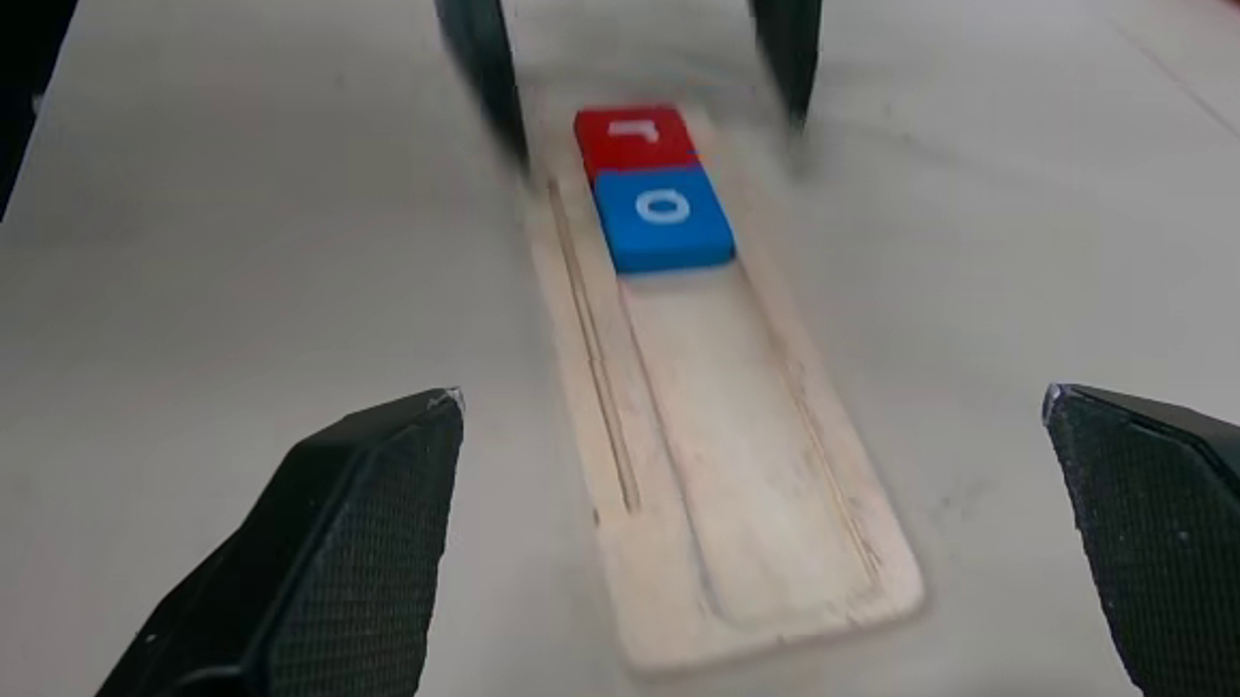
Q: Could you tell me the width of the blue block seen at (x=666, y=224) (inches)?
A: 1.2 inches
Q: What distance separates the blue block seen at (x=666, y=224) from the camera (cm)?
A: 21.7 centimetres
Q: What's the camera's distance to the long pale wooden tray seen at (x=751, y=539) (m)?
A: 0.166 metres
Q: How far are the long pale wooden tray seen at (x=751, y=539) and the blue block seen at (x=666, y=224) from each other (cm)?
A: 8.6 centimetres
